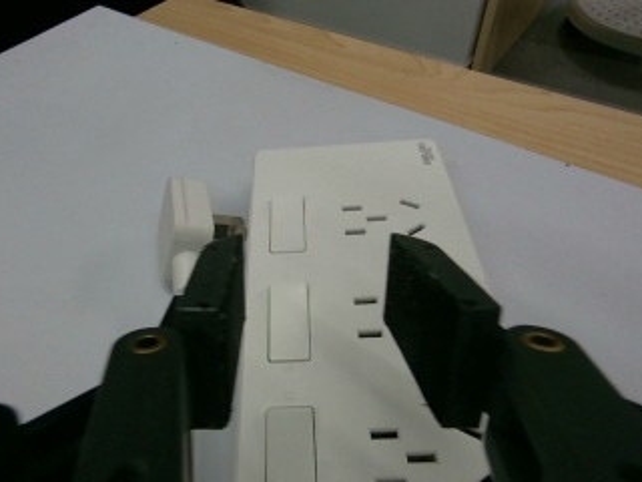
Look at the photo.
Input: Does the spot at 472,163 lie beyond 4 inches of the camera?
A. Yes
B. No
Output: A
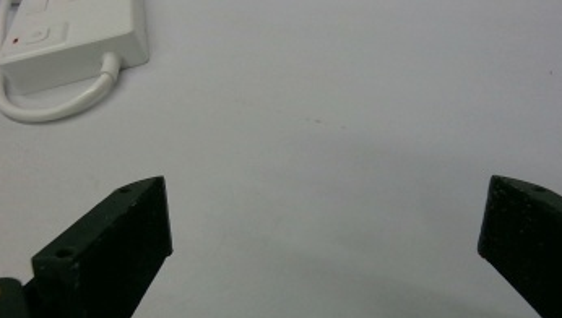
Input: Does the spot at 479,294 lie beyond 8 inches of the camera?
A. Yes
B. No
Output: B
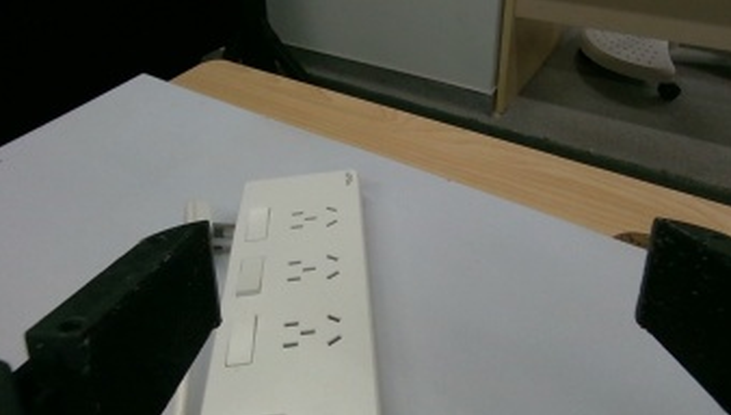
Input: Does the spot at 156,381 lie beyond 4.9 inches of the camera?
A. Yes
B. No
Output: B
